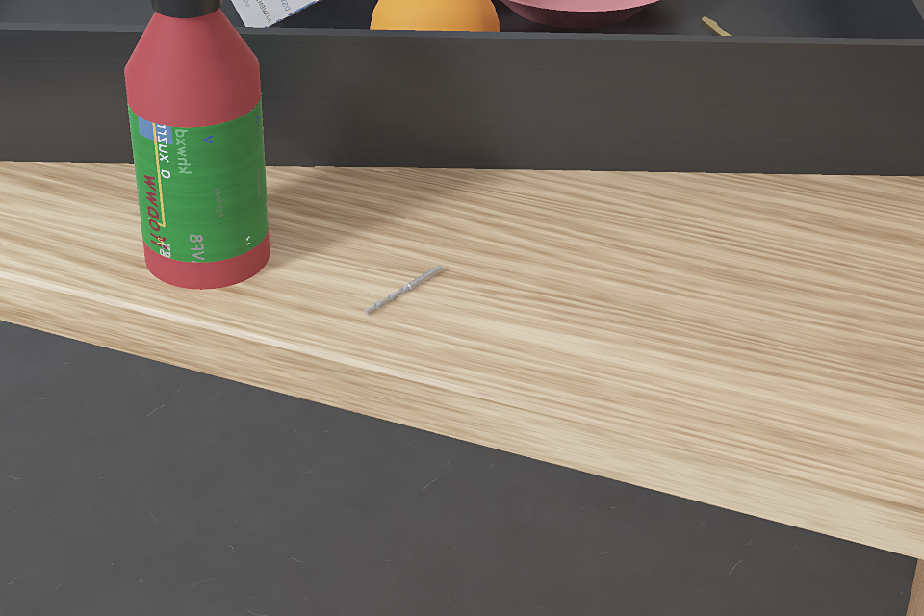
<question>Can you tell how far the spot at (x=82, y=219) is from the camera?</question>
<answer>Measured from the camera, the spot at (x=82, y=219) is 79.2 centimetres away.</answer>
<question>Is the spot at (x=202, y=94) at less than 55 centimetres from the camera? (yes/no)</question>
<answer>No</answer>
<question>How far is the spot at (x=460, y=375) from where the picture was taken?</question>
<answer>In this image, the depth of the spot at (x=460, y=375) is roughly 69.4 centimetres.</answer>
